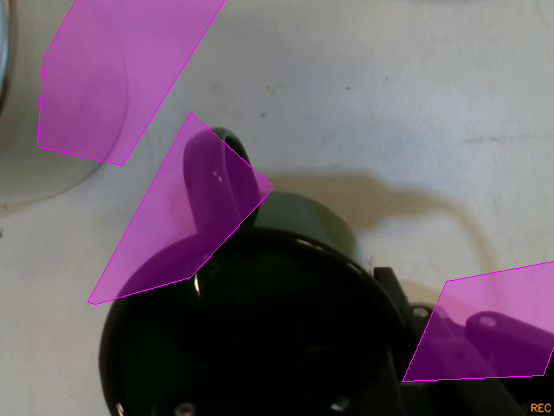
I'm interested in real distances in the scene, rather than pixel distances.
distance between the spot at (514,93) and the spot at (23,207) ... 222 millimetres
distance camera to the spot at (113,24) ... 236 millimetres
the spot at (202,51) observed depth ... 233 millimetres
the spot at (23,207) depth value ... 243 millimetres
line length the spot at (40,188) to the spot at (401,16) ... 165 millimetres
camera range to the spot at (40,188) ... 210 millimetres
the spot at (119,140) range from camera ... 238 millimetres
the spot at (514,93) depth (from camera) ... 221 millimetres
